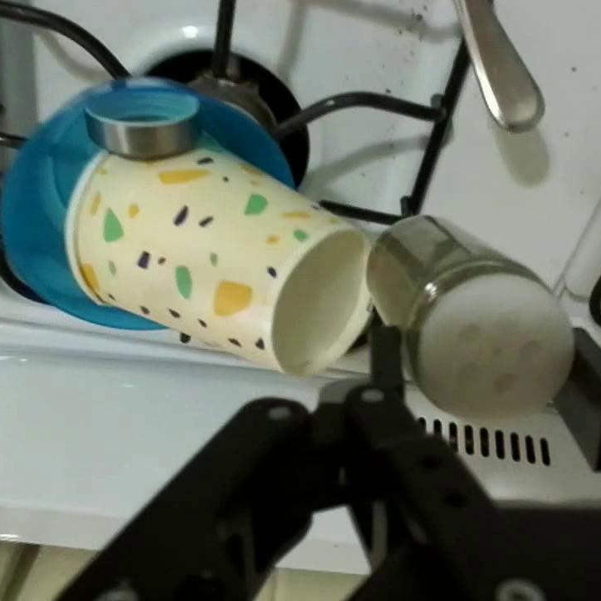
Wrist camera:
* **the patterned paper cup/the grate at (472, 441) farther from lens:** grate
* **the patterned paper cup end-to-end length (cm):** 13.0
* **the patterned paper cup width estimate (cm):** 7.1
* **straight-line distance the grate at (472, 441) to the patterned paper cup at (204, 249) (cm):** 27.0
